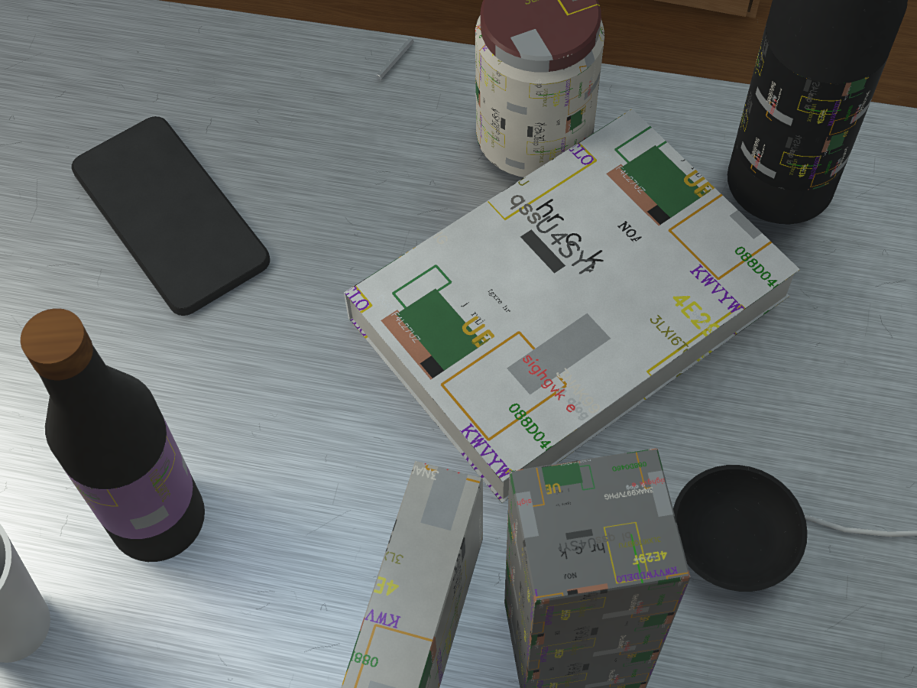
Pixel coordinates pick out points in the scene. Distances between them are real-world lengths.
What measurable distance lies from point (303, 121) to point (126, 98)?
0.135m

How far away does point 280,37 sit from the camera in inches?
40.36

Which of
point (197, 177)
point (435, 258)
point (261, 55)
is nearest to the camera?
point (435, 258)

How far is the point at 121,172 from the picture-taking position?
957mm

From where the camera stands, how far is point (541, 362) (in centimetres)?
84.7

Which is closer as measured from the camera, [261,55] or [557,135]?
[557,135]

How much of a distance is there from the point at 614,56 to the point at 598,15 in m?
1.109

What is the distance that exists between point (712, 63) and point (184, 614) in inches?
53.75

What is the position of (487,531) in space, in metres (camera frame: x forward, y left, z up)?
(0.830, -0.018, -0.116)

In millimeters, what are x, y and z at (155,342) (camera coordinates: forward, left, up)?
(898, 202, 1)

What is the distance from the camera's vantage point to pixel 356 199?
95.1cm

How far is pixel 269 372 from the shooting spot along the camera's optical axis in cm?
88.6

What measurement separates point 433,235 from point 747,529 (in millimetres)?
278

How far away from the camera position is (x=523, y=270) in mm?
880

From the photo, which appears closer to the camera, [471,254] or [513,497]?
[513,497]

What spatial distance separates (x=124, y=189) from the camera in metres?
0.949

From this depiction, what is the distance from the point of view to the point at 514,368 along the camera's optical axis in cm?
84.5
